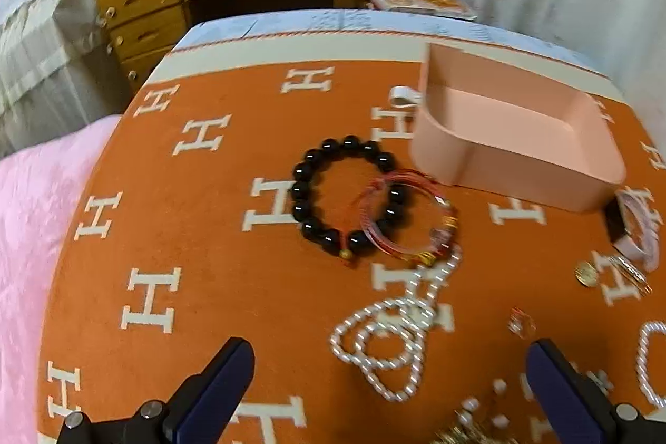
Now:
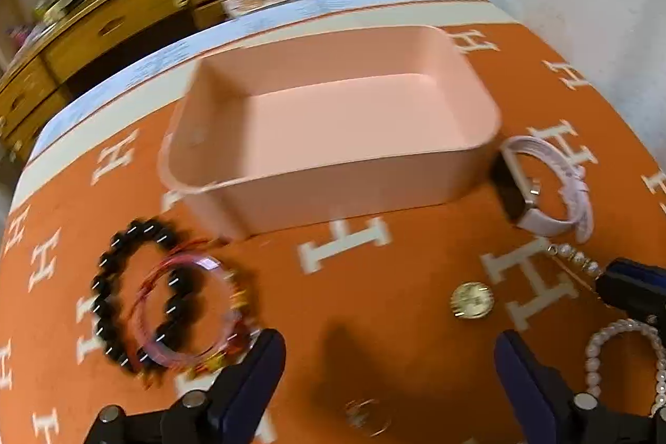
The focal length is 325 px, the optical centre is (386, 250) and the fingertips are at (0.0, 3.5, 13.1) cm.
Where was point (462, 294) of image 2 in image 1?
[581, 267]
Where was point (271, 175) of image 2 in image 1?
[503, 149]
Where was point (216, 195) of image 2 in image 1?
[468, 146]
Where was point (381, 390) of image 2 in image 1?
[532, 310]
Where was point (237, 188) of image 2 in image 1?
[483, 148]
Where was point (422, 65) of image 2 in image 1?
[569, 117]
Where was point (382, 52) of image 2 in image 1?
[550, 99]
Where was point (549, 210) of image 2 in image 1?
[636, 241]
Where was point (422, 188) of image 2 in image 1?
[572, 198]
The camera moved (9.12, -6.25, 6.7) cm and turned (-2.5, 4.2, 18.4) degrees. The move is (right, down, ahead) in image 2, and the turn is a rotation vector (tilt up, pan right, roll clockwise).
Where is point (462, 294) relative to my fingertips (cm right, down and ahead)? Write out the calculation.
In image 1: (581, 267)
Lens distortion: too large to triangulate
Estimated depth ~ 15.7 cm
Right of the camera = (x - centre x) * depth / focal length = (462 - 386) * 15.7 / 325 = 3.7 cm
Down from the camera = (y - centre y) * depth / focal length = (294 - 250) * 15.7 / 325 = 2.1 cm
From the fingertips = (right, down, depth) - fingertips = (3.7, 2.1, 15.7) - (0.0, 3.5, 13.1) = (3.7, -1.4, 2.6) cm
Between the fingers? no
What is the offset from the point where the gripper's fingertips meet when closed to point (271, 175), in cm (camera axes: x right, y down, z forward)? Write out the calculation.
In image 1: (503, 149)
Lens distortion: too large to triangulate
Estimated depth ~ 13.2 cm
Right of the camera ~ -5.0 cm
Down from the camera ~ -3.2 cm
From the fingertips = (right, down, depth) - fingertips = (-5.0, -3.2, 13.2) - (0.0, 3.5, 13.1) = (-5.0, -6.7, 0.1) cm
Between the fingers? no
